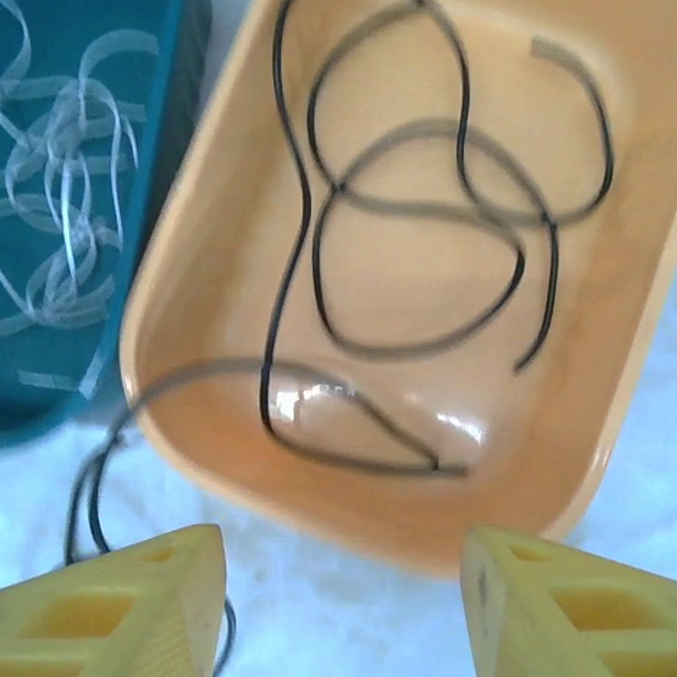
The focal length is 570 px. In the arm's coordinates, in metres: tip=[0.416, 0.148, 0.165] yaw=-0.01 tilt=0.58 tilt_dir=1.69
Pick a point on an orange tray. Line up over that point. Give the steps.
Orange tray: at (533, 432)
Going straight down, the gripper lands at: (370, 466)
Gap right in the picture ≈ 0.068 m
Gap up in the picture ≈ 0.014 m
Picture right, in the arm's axes = (cos(yaw), sin(yaw)) = (cos(-0.01), sin(-0.01)) = (1.000, -0.010)
Picture up, in the arm's axes = (-sin(yaw), cos(yaw)) = (0.010, 1.000)
Move = gap right × picture right + gap up × picture up = 0.068 × (1.000, -0.010) + 0.014 × (0.010, 1.000) = (0.068, 0.013) m
Target = tip + move = (0.416, 0.148) + (0.068, 0.013) = (0.484, 0.161) m
Length of the move = √(0.068² + 0.013²) = 0.069 m
Lined up before the move (within 0.02 m)? 0.069 ≥ 0.02, so no
